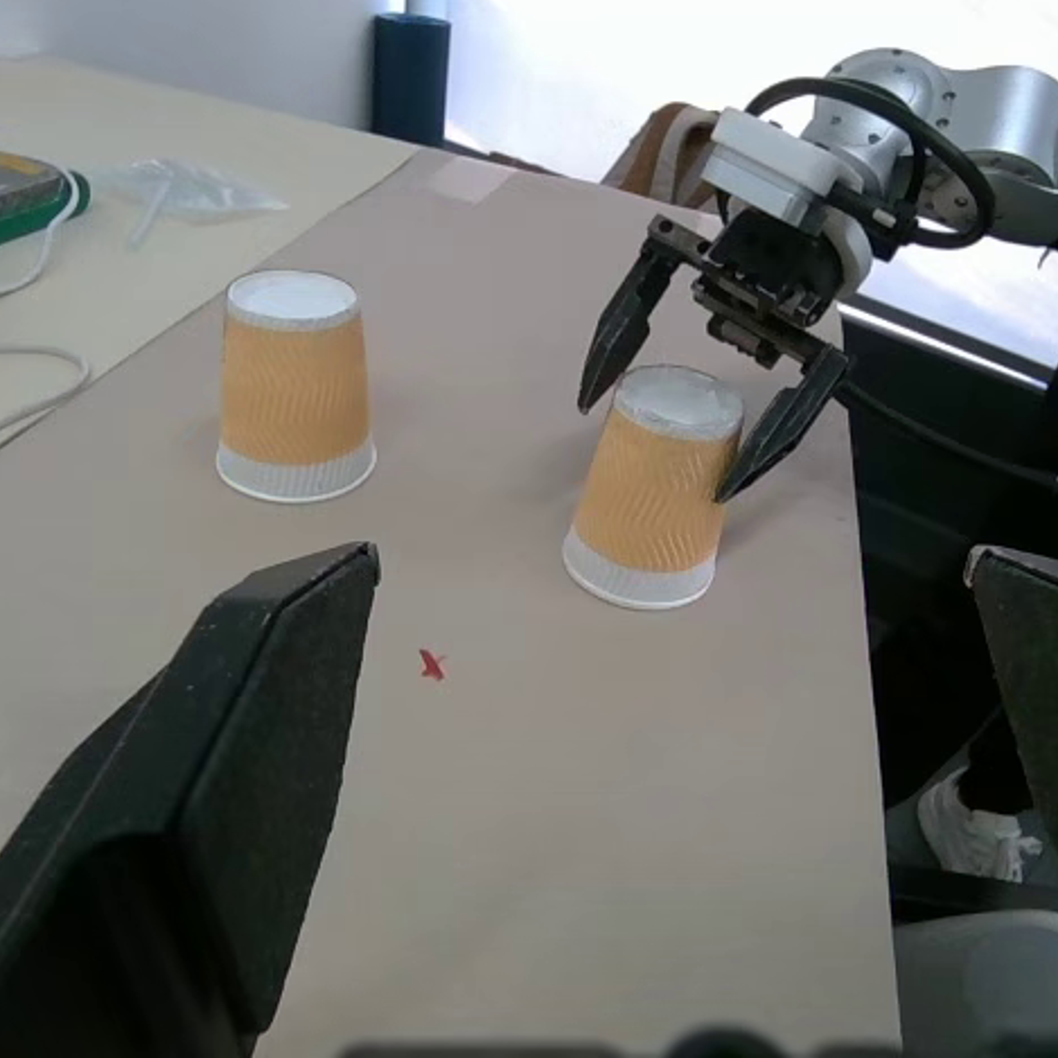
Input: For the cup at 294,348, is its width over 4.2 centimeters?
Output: Yes.
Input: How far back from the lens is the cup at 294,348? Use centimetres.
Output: 35.6 centimeters.
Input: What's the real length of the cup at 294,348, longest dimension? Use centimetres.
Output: 9.8 centimeters.
